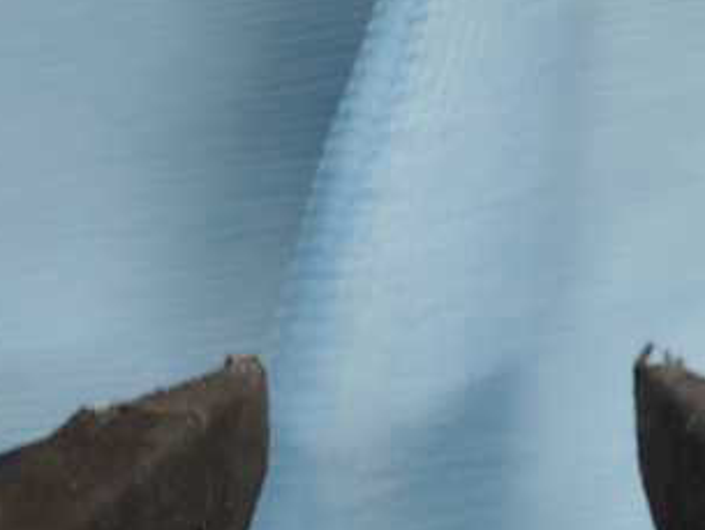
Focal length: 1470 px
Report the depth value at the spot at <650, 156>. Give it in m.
Around 0.21 m.

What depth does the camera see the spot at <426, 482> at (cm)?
Around 20 cm.

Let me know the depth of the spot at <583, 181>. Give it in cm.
Around 21 cm.

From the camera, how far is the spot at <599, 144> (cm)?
Around 21 cm.

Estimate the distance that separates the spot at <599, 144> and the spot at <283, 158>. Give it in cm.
Around 5 cm.

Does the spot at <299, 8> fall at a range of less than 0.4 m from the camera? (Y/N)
Y.

